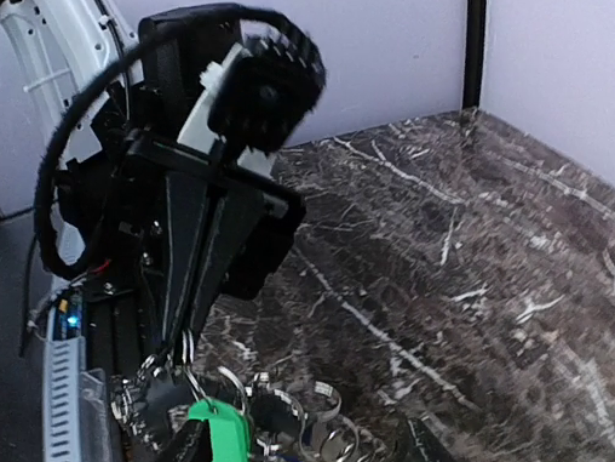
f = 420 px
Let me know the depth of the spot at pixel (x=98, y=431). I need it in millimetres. 305 millimetres
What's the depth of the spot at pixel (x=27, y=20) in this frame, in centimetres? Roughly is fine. 30 centimetres
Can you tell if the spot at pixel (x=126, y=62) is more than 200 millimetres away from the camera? No
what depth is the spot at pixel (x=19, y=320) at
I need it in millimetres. 413 millimetres
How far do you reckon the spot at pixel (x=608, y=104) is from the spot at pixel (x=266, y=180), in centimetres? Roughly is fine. 65 centimetres
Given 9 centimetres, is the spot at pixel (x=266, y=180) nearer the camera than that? No
